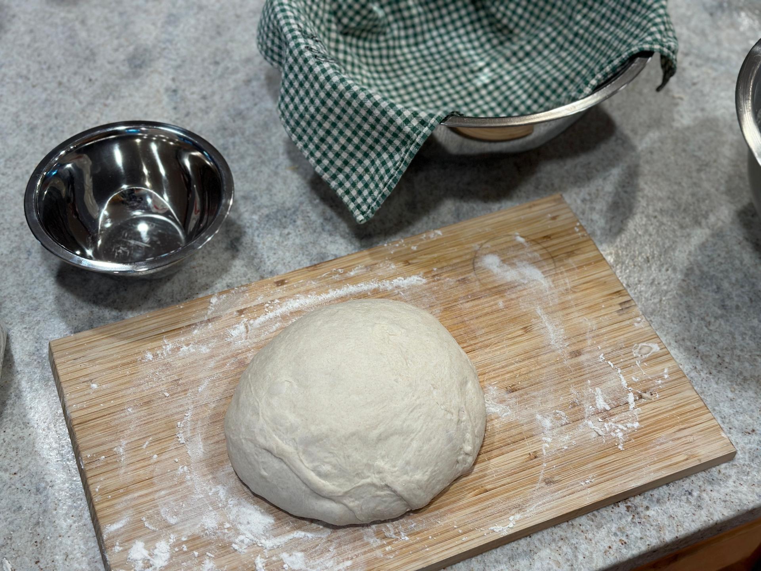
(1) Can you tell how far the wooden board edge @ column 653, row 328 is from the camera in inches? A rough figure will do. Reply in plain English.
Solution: Roughly 29 in.
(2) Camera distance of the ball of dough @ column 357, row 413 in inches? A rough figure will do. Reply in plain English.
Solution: Around 25 in.
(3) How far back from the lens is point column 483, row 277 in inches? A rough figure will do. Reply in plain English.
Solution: Estimated at 30 in.
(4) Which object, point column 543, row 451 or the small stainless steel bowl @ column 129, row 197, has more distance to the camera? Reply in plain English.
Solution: That's the small stainless steel bowl @ column 129, row 197.
